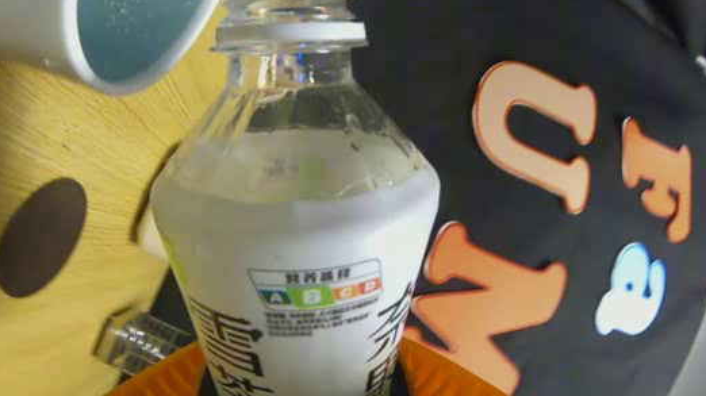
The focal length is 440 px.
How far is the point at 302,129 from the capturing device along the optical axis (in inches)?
3.06

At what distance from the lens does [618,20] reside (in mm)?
909

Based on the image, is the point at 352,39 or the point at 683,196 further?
the point at 683,196

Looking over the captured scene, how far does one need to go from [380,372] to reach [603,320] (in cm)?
86.9

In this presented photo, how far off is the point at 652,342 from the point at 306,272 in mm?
1100

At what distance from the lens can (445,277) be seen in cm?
68.6

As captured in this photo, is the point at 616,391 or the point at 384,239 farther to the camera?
the point at 616,391

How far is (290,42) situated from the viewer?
0.075 metres

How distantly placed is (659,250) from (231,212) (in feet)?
3.496

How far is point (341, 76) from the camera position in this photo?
8.3 centimetres

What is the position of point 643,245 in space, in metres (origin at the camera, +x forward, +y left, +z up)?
(0.819, -0.638, -0.136)

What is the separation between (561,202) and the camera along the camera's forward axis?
76.7 centimetres

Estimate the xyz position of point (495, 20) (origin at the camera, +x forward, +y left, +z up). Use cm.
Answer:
(80.1, -29.9, 40.1)

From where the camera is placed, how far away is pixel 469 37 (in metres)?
0.778

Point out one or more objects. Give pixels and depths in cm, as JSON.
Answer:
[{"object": "bottle", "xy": [300, 243], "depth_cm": 7.0}]

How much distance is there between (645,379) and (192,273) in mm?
1148

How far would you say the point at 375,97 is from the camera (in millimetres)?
715

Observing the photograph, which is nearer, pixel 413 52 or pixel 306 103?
pixel 306 103
